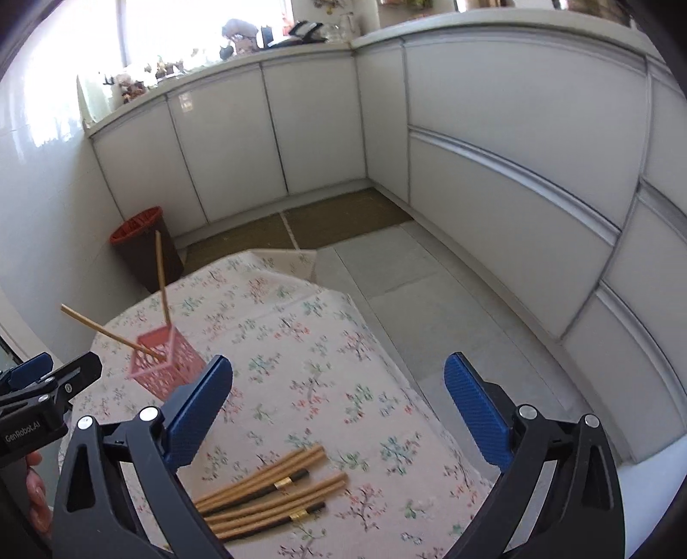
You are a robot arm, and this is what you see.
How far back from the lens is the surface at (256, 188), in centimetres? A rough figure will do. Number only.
111
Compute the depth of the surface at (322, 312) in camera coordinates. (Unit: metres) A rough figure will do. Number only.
0.41
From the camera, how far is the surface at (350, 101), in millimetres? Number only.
973
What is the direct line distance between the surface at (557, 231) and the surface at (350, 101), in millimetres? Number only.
988
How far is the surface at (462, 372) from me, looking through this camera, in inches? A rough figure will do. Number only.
4
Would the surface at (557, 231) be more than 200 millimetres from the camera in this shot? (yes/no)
yes
